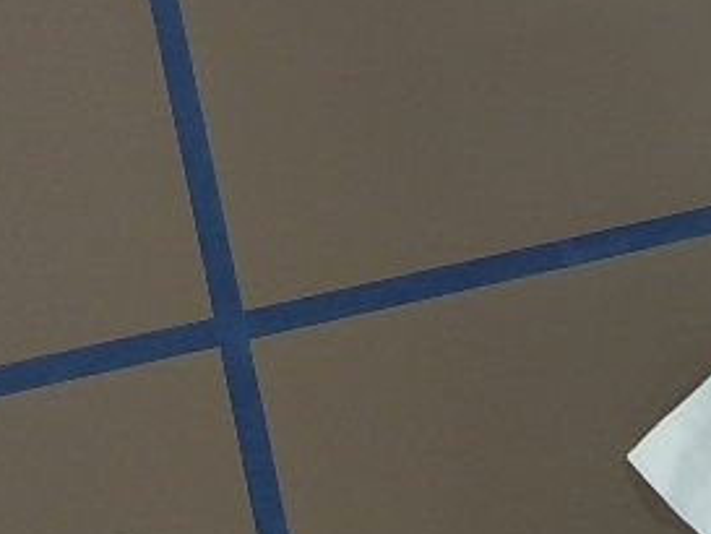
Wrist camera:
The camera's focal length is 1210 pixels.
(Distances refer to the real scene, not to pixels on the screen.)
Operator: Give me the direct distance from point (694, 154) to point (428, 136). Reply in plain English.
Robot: About 3.7 inches.
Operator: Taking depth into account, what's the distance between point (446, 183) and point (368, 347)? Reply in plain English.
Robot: Roughly 2.5 inches.
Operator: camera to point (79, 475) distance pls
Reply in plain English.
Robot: 16.1 inches, roughly.
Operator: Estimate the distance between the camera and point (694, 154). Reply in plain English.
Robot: About 16.6 inches.
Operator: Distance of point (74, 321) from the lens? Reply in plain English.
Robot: It's roughly 16.5 inches from the lens.
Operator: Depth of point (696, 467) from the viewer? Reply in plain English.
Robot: Somewhere near 15.6 inches.
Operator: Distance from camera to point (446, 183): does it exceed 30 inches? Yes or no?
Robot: no
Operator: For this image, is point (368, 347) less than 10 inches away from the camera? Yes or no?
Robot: no
